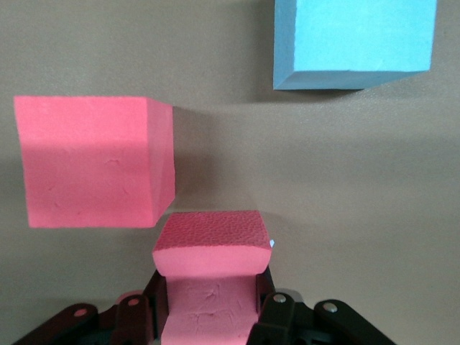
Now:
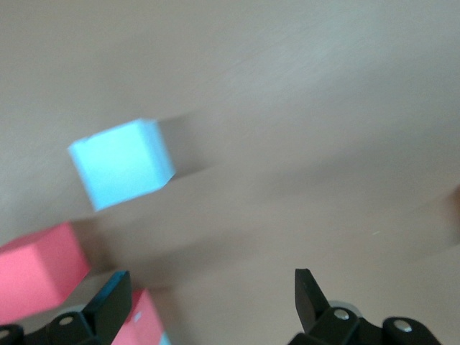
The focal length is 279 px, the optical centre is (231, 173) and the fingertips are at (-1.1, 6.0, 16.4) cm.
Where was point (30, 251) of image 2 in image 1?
[145, 103]
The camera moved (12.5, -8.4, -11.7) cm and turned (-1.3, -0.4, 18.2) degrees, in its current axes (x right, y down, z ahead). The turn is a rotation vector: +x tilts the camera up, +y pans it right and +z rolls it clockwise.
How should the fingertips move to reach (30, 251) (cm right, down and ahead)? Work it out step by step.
Match in image 1: (145, 103)
Lens distortion: small
Corrected for the turn = (145, 103) rotated by (1.3, 0.4, -18.2) degrees = (128, 127)
Shift in y = 127 - 251 = -124 px
Pixels from centre = 127 - 173 = -46 px
Depth = (focal length * move down - pixels from centre * move ahead) / shift = (279 * (-8.4) - (-46) * (-11.7)) / (-124) = (-2343.6 - 538.2) / (-124) = -2881.8 / (-124) = 23.2 cm
Right of the camera ≈ -17.0 cm
Down from the camera ≈ 6.6 cm
Offset = (right, down, depth) - fingertips = (-17.0, 6.6, 23.2) - (-1.1, 6.0, 16.4) = (-15.9, 0.6, 6.8) cm
Is that point where the fingertips would close? no
